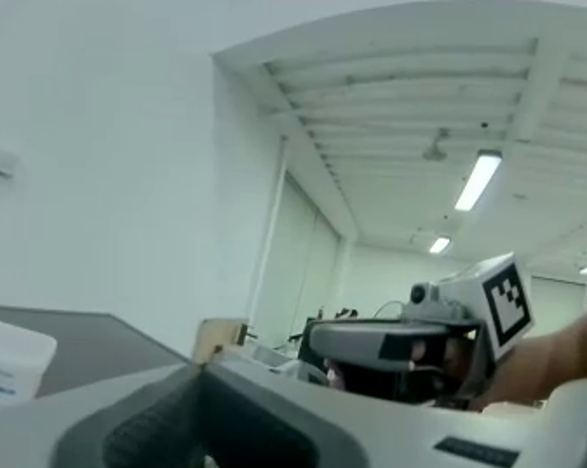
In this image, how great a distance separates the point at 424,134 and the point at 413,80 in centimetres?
70.5

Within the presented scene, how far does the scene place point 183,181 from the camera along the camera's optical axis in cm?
133.8

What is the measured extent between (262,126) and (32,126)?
5.630 feet

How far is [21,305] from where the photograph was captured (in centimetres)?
60.3

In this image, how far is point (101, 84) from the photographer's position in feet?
2.665

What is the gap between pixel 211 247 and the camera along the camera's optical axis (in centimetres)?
164.6

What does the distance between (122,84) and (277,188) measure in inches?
64.08

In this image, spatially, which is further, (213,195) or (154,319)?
(213,195)

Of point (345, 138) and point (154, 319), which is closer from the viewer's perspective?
point (154, 319)

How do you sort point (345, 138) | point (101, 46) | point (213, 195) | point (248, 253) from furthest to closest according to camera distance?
point (345, 138) → point (248, 253) → point (213, 195) → point (101, 46)

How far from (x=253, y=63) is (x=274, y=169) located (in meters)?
0.989

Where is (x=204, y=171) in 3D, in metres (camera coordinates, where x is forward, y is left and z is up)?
(1.492, 0.515, 0.385)

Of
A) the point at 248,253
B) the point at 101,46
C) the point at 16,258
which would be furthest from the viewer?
the point at 248,253

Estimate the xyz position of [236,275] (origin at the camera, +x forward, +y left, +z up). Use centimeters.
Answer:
(196.5, 42.6, -32.2)

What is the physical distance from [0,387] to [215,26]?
6.598 ft

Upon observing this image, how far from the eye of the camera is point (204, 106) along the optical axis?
4.695 ft

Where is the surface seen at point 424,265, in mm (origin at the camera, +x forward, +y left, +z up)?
(4773, -2328, -532)

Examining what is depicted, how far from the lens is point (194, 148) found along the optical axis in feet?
4.555

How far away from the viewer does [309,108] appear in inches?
92.18

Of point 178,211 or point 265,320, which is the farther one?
point 265,320

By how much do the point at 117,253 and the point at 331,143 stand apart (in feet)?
8.084

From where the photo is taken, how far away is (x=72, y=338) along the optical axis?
380mm

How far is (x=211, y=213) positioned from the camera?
1606 mm
